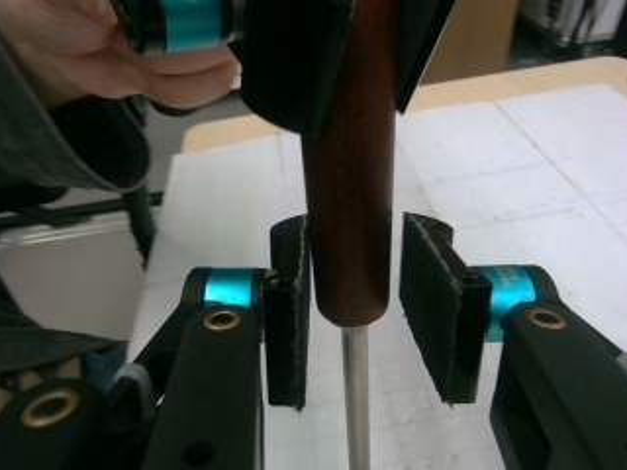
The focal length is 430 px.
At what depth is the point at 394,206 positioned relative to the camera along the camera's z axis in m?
0.380

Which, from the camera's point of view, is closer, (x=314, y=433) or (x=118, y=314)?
(x=314, y=433)

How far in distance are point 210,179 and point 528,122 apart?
0.341 meters

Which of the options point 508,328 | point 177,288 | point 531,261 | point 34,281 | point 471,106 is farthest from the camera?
point 34,281

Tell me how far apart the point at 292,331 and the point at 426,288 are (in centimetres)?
2.8

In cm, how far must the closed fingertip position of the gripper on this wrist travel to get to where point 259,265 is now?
23.9

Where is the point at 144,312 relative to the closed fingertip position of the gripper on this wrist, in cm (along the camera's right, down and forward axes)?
(-13.8, 5.3, 21.2)

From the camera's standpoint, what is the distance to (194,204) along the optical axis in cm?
41.5

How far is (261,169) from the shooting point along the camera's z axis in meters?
0.447

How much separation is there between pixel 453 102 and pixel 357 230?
0.495 m

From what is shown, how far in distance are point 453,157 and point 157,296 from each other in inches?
11.88

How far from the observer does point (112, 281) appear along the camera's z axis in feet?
4.185

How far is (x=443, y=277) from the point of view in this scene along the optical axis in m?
0.075

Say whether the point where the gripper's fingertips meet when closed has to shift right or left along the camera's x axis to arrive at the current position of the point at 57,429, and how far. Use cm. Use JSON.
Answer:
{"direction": "left", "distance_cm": 3.8}

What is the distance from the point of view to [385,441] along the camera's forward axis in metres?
0.235

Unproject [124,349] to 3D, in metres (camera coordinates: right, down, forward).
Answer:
(-0.178, 0.108, 0.400)

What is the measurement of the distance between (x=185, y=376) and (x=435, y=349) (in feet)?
0.155

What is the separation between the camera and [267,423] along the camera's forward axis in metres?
0.250

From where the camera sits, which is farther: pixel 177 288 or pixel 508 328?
pixel 177 288

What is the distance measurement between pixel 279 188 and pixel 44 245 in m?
1.345

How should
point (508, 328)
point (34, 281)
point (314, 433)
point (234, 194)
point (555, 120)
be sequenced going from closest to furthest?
point (508, 328) → point (314, 433) → point (234, 194) → point (555, 120) → point (34, 281)

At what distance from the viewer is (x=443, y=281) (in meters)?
0.075

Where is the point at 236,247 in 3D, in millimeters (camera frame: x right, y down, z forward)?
(-66, 11, 364)

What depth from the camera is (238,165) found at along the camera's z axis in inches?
17.94

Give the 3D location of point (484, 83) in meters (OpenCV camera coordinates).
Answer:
(0.224, -0.198, 0.552)

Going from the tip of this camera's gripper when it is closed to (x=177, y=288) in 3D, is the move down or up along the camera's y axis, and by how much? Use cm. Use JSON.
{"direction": "down", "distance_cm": 3.6}

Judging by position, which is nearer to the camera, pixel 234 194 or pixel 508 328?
pixel 508 328
